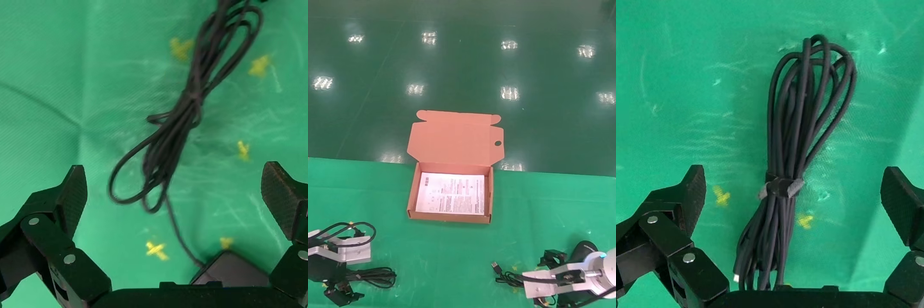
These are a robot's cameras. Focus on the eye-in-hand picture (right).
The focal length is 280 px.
Query: camera to the spot at pixel (905, 147) distance pls
Give it in meters.
Result: 0.240m
Query: what's the real distance the spot at pixel (871, 65) to the spot at pixel (848, 79)
Give it in meters.
Result: 0.034m
Query: Need the closer of the spot at pixel (634, 225) and the spot at pixel (676, 169) to the camera.
Result: the spot at pixel (634, 225)
